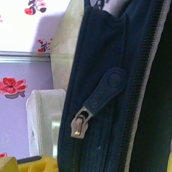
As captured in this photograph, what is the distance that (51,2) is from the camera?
592 millimetres

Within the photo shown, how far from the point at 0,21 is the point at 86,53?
59.9 cm

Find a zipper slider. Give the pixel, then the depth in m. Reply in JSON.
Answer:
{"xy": [79, 127], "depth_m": 0.125}

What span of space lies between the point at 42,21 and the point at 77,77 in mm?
595

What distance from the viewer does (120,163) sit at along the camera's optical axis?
0.12 metres

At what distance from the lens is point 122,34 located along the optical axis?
0.13 m

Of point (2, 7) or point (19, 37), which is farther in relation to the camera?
point (19, 37)

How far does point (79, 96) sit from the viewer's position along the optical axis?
0.13 metres

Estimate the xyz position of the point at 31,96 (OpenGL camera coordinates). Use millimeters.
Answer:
(-163, -30, -642)

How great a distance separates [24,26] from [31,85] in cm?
24.2

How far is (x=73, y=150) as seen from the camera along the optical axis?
13.0cm

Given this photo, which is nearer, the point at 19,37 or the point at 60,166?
the point at 60,166

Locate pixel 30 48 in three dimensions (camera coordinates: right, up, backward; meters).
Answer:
(-0.215, 0.144, -0.817)

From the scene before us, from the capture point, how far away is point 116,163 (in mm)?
117

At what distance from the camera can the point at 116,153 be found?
117mm

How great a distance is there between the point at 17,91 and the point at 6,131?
0.15 meters

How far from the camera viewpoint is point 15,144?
744 mm

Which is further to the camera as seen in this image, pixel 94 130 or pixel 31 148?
pixel 31 148
